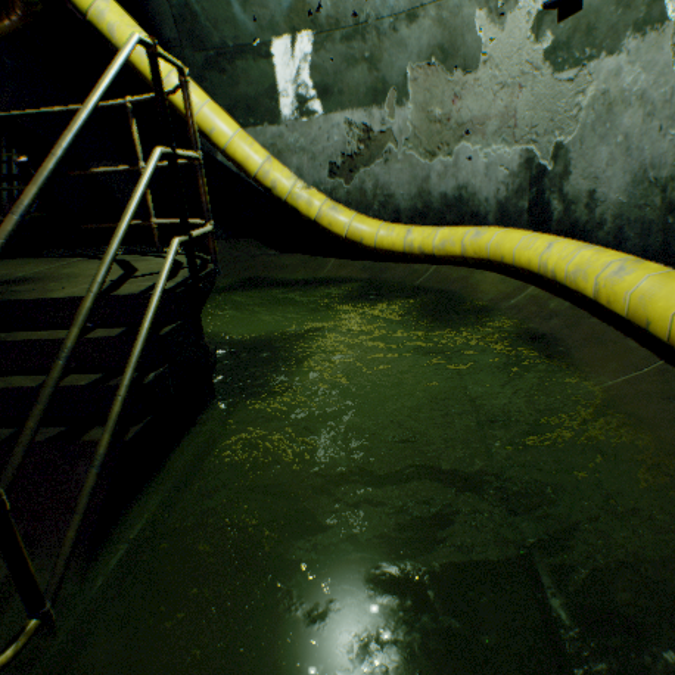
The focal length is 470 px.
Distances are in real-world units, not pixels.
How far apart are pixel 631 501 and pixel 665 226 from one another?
231 centimetres

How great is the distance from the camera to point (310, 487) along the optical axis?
2.48 meters

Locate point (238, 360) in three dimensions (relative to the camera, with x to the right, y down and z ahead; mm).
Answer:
(-849, 206, 4073)

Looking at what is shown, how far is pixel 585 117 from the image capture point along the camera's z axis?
414 centimetres

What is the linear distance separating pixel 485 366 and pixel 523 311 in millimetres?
1107

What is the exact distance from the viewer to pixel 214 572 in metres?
1.97

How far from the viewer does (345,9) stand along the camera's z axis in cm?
604

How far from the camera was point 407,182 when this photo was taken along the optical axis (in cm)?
643

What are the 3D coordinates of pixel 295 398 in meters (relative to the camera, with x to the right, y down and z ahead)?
(-0.31, 0.47, 3.54)

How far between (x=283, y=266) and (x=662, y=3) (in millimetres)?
5087

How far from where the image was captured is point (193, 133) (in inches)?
131

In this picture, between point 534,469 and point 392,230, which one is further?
point 392,230

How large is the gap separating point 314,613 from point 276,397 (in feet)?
6.54

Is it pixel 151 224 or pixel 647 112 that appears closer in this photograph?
pixel 647 112

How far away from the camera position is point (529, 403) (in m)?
2.88

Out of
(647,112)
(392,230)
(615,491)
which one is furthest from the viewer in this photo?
(392,230)

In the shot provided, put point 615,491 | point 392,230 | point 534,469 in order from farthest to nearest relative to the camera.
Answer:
point 392,230, point 534,469, point 615,491

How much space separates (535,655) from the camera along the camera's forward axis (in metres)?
1.50

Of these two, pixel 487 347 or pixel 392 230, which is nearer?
pixel 487 347

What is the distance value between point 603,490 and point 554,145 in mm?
3681

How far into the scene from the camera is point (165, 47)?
22.5 ft

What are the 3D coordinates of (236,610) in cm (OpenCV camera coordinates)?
(-39, 106, 177)

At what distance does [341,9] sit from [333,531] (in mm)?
6281
